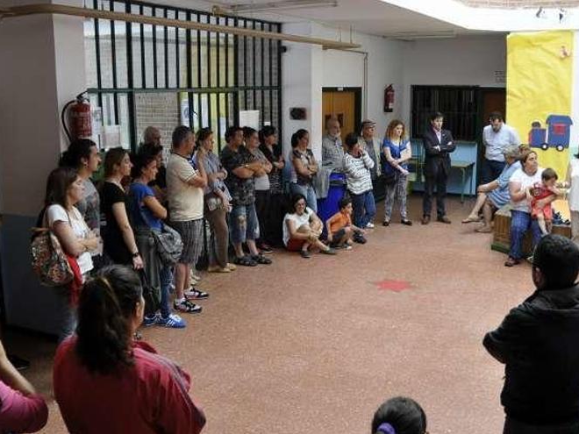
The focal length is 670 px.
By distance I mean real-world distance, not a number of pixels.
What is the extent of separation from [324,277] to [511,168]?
2755 millimetres

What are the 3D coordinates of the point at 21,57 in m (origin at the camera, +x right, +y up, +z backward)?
(-1.88, 1.12, -4.77)

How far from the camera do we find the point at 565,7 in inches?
348

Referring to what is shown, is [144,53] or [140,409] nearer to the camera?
[140,409]

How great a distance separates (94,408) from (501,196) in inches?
269

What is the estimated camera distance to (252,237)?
704 centimetres

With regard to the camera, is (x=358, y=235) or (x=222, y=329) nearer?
(x=222, y=329)

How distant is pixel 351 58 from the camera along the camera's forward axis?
959cm

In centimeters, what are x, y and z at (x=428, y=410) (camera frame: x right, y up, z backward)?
(79, -111, -379)

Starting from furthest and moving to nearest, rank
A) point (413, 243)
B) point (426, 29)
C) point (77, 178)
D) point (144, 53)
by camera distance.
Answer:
point (426, 29) > point (413, 243) > point (144, 53) > point (77, 178)

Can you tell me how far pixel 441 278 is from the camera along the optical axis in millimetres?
6465

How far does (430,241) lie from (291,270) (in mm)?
2115

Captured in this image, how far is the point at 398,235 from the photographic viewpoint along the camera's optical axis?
27.4 feet

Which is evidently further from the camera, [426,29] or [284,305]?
[426,29]

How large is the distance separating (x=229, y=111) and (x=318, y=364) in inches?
144

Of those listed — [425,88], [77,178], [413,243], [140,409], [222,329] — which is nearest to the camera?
[140,409]

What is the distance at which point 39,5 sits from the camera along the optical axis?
4276 mm

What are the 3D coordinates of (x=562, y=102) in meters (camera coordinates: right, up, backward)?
(3.69, 1.55, -8.91)

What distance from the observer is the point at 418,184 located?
1136cm

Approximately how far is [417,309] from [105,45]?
3422mm

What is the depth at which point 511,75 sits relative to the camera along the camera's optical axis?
9.17 m

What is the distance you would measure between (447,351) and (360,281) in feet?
5.85

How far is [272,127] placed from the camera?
24.2 feet
